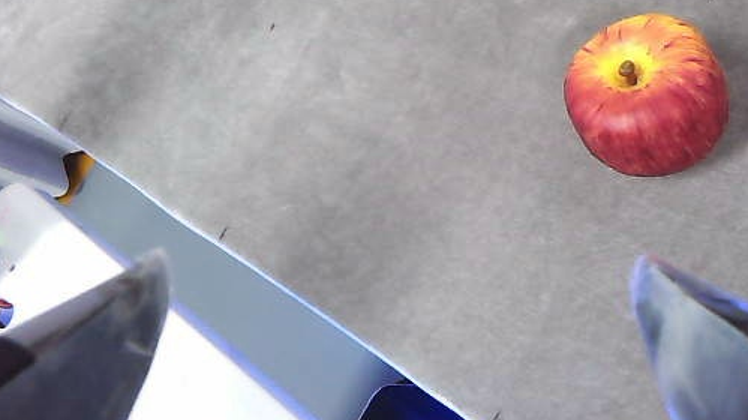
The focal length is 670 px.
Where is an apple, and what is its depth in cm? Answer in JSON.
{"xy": [645, 86], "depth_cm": 29.4}
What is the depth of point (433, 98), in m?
0.417
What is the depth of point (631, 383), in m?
0.311
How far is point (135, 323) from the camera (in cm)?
11.4
